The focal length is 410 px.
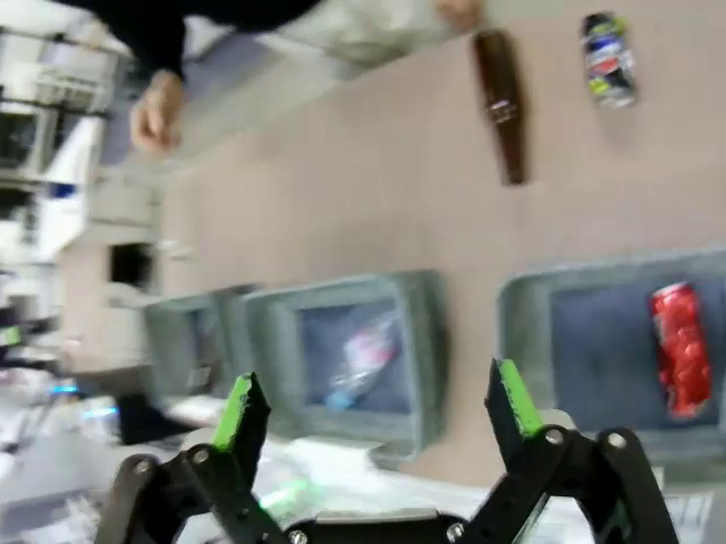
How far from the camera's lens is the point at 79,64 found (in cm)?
321.6

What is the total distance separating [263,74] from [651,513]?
7.933 ft

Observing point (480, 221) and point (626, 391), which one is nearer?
point (626, 391)

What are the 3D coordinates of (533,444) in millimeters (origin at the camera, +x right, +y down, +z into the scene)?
(43, 41, 92)

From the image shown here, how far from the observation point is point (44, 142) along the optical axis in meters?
3.683

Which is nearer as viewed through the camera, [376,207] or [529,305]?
[529,305]

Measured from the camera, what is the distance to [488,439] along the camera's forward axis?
47.5 cm

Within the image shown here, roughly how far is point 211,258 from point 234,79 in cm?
190.1

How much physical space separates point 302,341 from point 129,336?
1829 millimetres

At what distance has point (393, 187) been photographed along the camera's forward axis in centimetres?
56.1

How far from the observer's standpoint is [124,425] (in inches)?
57.03

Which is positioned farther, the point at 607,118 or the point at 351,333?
the point at 351,333

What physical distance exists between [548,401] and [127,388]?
1.772 m

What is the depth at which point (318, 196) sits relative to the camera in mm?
645

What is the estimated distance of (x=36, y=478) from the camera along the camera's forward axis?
327.6 centimetres

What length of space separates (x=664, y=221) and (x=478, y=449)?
0.352 m

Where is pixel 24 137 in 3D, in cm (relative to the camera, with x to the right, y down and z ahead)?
(-425.7, -178.6, 368.7)

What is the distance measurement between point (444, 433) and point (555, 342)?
0.192 metres

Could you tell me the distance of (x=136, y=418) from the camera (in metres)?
1.501

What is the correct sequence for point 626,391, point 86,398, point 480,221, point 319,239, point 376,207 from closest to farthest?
point 626,391, point 480,221, point 376,207, point 319,239, point 86,398

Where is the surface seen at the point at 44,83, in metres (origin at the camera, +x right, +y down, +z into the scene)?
(-3.533, -2.182, 3.201)

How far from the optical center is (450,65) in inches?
19.75

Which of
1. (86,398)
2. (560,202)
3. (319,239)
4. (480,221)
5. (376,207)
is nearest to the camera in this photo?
(560,202)
